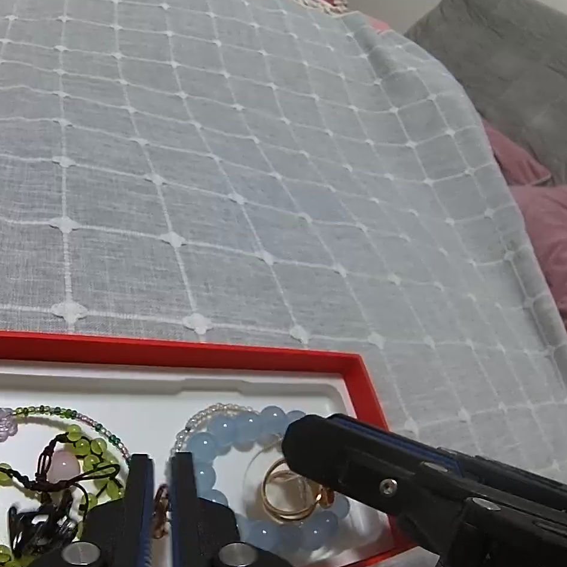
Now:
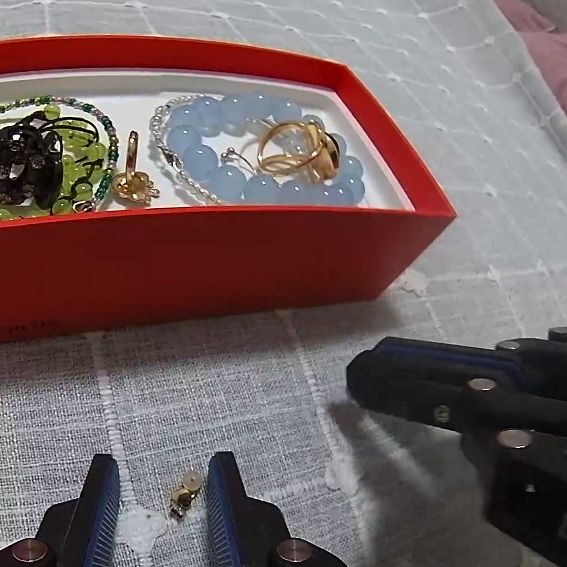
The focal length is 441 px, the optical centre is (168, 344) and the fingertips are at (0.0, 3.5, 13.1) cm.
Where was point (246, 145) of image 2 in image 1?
[253, 459]
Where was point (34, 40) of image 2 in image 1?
[57, 337]
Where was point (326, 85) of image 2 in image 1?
[334, 370]
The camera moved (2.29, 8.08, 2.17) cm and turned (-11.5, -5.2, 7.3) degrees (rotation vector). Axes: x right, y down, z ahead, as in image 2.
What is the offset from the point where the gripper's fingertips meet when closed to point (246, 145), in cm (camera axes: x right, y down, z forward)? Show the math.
Match in image 1: (253, 459)
Lens distortion: too large to triangulate
Depth by eye ≈ 14.5 cm
Right of the camera ≈ 2.8 cm
Down from the camera ≈ -7.1 cm
Offset = (right, down, depth) − fingertips = (2.8, -7.1, 14.5) − (0.0, 3.5, 13.1) = (2.8, -10.6, 1.4) cm
Between the fingers? no
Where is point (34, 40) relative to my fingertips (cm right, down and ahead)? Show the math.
Match in image 1: (57, 337)
Lens distortion: too large to triangulate
Depth by eye ≈ 12.5 cm
Right of the camera ≈ -4.8 cm
Down from the camera ≈ -10.9 cm
Offset = (right, down, depth) − fingertips = (-4.8, -10.9, 12.5) − (0.0, 3.5, 13.1) = (-4.8, -14.4, -0.6) cm
Between the fingers? no
